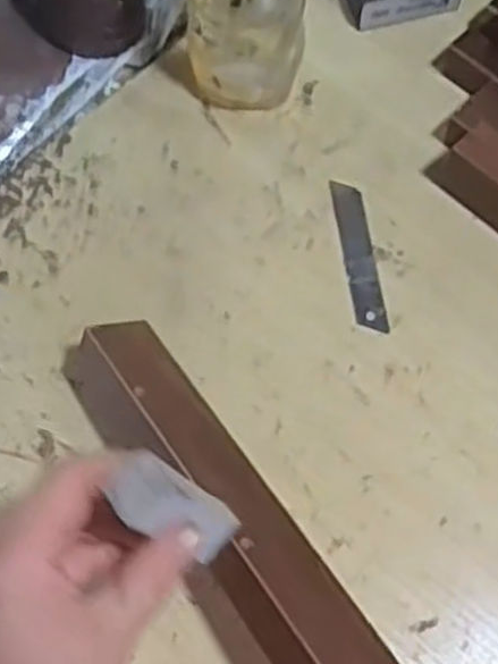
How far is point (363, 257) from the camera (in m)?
0.51
